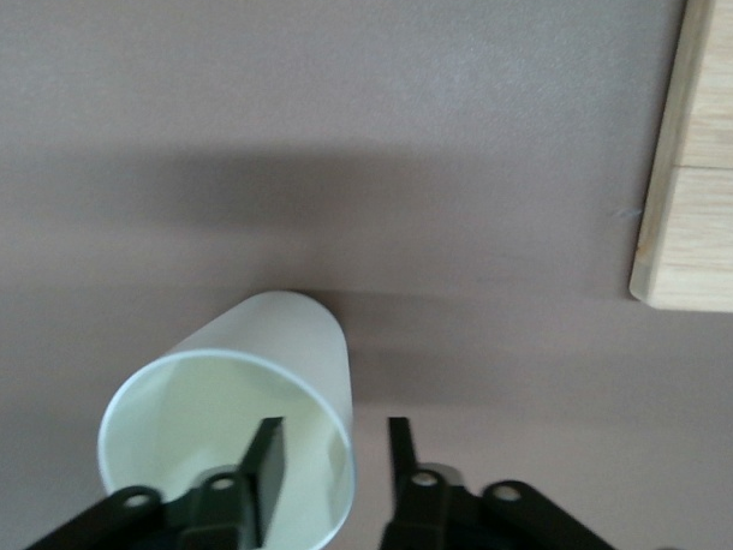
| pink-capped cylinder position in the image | not in this picture |
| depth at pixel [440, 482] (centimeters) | 11.6 |
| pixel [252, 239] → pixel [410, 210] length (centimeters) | 6.6 |
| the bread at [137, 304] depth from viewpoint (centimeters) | no bread in view |
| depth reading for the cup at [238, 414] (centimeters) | 19.0 |
